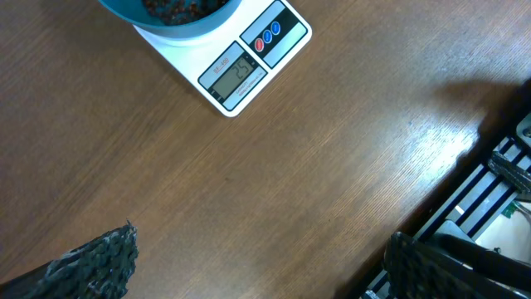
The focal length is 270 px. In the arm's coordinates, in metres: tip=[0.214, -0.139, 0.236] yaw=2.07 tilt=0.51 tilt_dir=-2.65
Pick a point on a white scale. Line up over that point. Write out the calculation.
White scale: at (229, 66)
Spot straight below the gripper: (265, 187)
Gap right in the picture ≈ -0.044 m
Gap up in the picture ≈ 0.146 m
Picture right, in the arm's axes = (cos(yaw), sin(yaw)) = (cos(2.07), sin(2.07)) = (-0.479, 0.878)
Picture up, in the arm's axes = (-sin(yaw), cos(yaw)) = (-0.878, -0.479)
Move = gap right × picture right + gap up × picture up = -0.044 × (-0.479, 0.878) + 0.146 × (-0.878, -0.479) = (-0.107, -0.109) m
New position = tip + move = (0.214, -0.139) + (-0.107, -0.109) = (0.107, -0.248) m
Length of the move = √((-0.107)² + (-0.109)²) = 0.153 m
Already lined up (within 0.02 m)? 0.153 ≥ 0.02, so no
